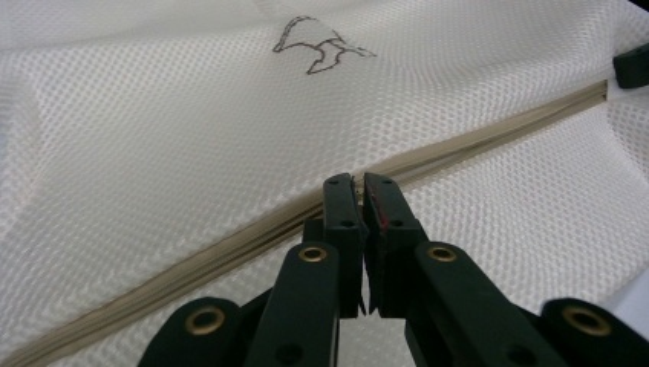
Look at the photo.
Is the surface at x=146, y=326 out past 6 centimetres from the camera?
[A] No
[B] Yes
[B] Yes
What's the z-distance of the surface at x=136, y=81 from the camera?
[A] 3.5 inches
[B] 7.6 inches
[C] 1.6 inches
[B] 7.6 inches
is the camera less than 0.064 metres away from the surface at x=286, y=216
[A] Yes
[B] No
[B] No
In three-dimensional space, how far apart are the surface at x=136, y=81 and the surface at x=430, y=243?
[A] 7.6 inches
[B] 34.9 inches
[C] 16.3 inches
[A] 7.6 inches
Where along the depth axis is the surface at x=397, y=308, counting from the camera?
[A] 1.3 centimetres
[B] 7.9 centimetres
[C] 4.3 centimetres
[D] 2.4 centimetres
[B] 7.9 centimetres
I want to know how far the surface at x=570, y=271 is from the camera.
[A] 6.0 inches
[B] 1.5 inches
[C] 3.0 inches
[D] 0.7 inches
[A] 6.0 inches
